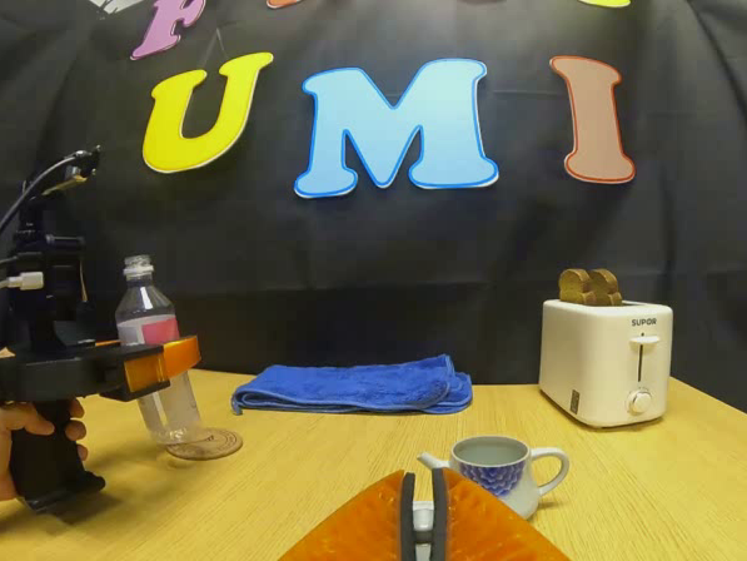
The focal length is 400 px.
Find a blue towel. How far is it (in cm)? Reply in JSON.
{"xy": [419, 386], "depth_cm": 56.9}
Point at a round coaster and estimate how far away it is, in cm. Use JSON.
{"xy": [219, 442], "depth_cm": 39.2}
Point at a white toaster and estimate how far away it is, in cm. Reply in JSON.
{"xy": [602, 342], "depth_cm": 42.8}
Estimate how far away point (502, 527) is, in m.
0.097
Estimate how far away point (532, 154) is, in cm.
64.3
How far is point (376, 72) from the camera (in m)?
0.654
